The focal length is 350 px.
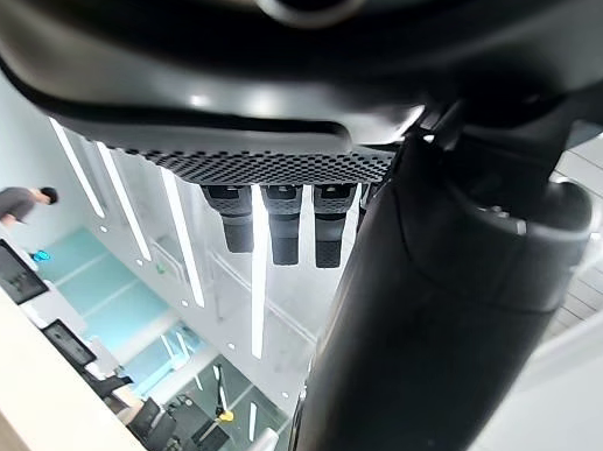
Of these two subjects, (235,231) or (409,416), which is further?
(235,231)

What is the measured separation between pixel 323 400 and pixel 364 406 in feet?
0.036

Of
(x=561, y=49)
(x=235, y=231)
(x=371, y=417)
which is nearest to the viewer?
(x=561, y=49)

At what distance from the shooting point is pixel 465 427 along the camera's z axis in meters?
0.065

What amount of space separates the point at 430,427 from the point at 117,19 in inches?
3.29

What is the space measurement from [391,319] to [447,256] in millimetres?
16

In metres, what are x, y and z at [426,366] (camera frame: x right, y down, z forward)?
(0.024, 0.027, 0.064)

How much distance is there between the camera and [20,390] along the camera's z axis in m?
0.196

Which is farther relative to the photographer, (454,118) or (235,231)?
(235,231)

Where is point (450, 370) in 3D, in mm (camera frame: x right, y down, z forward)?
(28, 27, 62)

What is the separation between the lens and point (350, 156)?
0.080 m

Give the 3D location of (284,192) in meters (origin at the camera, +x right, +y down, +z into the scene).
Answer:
(-0.007, -0.014, 0.155)

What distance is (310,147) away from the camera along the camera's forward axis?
67 mm

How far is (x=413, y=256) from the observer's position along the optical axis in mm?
62

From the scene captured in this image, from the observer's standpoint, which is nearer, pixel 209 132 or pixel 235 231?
pixel 209 132

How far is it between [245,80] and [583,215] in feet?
0.186

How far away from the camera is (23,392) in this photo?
0.200 metres

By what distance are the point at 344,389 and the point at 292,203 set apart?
103mm

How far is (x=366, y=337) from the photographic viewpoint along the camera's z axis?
6.8 centimetres

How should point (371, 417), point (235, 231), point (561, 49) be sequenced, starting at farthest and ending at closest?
point (235, 231)
point (371, 417)
point (561, 49)

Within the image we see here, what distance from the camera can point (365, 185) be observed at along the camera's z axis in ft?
0.523

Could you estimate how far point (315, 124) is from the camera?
0.205ft

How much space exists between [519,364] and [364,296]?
1.21 inches
